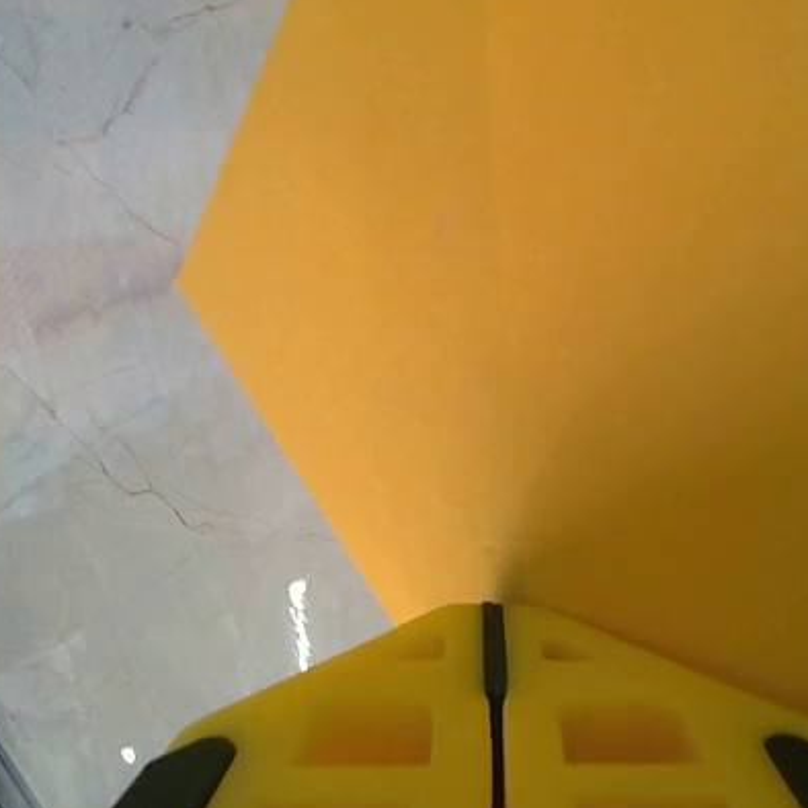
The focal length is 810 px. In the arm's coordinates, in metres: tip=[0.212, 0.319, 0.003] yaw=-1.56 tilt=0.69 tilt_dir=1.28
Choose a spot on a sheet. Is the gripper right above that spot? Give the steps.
Sheet: pixel (702, 263)
Spot straight below the gripper: (499, 651)
Error right in the image ~ 0.023 m
Error up in the image ~ 0.047 m
Image right, in the arm's axes = (cos(yaw), sin(yaw)) = (cos(-1.56), sin(-1.56)) = (0.011, -1.000)
Image up, in the arm's axes = (-sin(yaw), cos(yaw)) = (1.000, 0.011)
Move = error right * image right + error up * image up = 0.023 * (0.011, -1.000) + 0.047 * (1.000, 0.011) = (0.047, -0.022) m
Goal = tip + move = (0.212, 0.319) + (0.047, -0.022) = (0.259, 0.297) m
Length of the move = sqrt(0.047**2 + (-0.022)**2) = 0.052 m
Lined up (within 0.02 m)? 0.052 >= 0.02, so no
